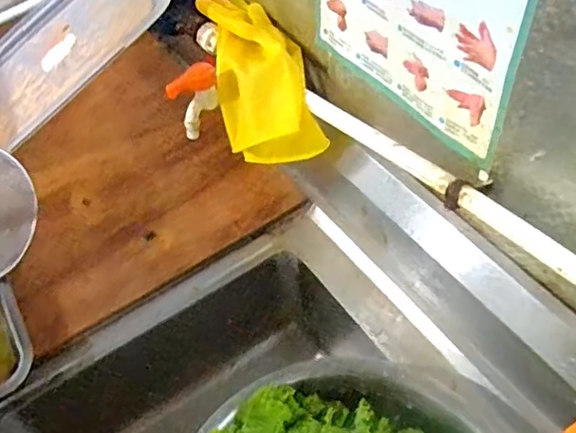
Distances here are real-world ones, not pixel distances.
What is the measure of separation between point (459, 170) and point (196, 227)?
359mm

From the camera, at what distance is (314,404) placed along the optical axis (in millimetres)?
606

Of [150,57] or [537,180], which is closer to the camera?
[537,180]

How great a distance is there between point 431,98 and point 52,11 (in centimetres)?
63.4

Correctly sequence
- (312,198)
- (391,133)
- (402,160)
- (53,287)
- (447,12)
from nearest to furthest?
(447,12), (402,160), (391,133), (53,287), (312,198)

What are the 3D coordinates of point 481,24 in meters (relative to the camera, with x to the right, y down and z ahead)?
(0.153, -0.152, 0.451)

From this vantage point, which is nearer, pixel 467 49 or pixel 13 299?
pixel 467 49

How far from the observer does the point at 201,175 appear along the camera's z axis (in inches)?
32.22

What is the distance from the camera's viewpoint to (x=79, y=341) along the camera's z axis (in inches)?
26.81

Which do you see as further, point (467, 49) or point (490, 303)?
point (490, 303)

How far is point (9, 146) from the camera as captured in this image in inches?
30.89

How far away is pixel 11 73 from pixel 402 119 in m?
0.62

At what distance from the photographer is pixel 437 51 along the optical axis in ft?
1.67

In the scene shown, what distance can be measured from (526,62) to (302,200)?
1.314 feet

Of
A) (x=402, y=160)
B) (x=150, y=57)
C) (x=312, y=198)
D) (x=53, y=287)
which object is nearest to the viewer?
(x=402, y=160)

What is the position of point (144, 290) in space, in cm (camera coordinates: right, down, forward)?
(-17.9, 9.2, 71.2)

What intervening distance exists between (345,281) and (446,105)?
28.4 centimetres

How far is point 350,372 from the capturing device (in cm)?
62.0

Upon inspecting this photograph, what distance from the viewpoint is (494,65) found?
1.514 feet

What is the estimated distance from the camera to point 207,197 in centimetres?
79.8

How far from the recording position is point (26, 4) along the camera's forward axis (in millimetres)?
922

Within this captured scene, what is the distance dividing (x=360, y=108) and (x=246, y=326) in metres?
0.39

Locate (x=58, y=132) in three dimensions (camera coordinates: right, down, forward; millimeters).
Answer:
(-347, -127, 856)
